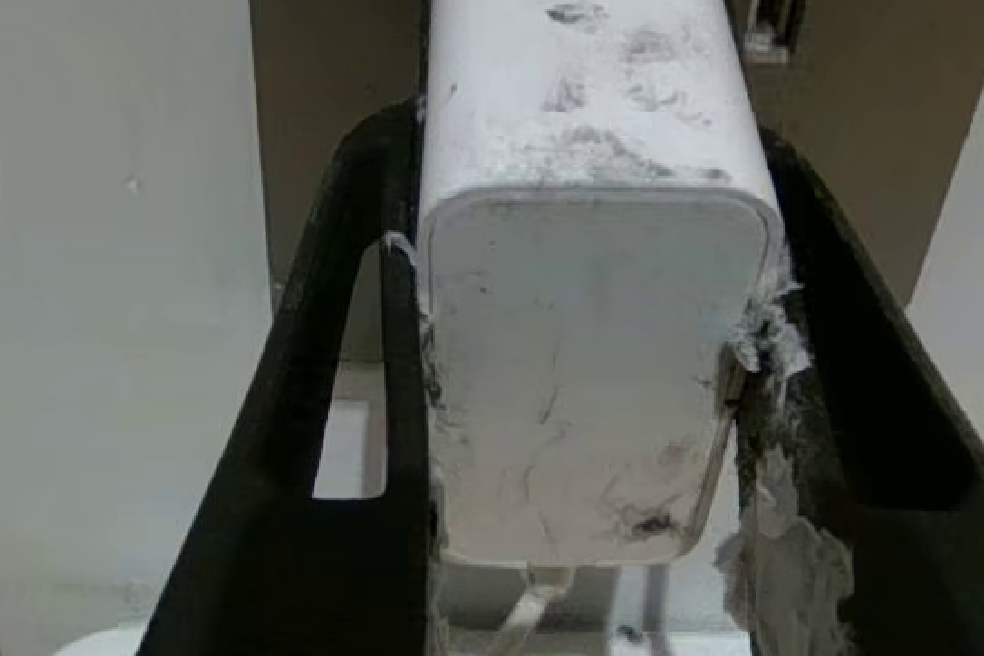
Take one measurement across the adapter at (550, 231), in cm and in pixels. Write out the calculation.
True size ≈ 3.0 cm
Edge pixels: (418, 228), (784, 237)
Size in the image = √((784 - 418)² + (237 - 228)²) = 366 px
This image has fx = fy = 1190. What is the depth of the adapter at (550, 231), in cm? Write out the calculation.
Depth = focal length · true size / size in the image = 1190 · 3.0 / 366 = 9.8 cm
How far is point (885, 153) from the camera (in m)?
0.149
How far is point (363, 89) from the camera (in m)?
0.144
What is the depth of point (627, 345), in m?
0.104
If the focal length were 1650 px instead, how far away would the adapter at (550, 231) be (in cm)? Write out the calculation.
Depth = focal length · true size / size in the image = 1650 · 3.0 / 366 = 13.5 cm
